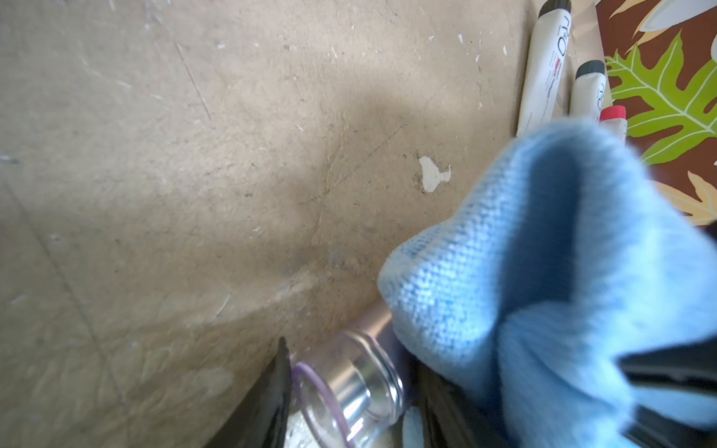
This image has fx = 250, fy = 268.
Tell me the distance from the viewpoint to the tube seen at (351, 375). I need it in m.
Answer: 0.086
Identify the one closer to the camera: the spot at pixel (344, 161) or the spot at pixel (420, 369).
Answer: spot at pixel (420, 369)
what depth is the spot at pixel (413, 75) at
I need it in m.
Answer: 0.156
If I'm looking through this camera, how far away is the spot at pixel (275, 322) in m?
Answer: 0.098
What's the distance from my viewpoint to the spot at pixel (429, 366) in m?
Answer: 0.080
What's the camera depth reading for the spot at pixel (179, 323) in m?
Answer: 0.082
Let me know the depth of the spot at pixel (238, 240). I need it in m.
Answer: 0.093
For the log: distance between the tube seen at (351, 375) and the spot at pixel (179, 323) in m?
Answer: 0.058
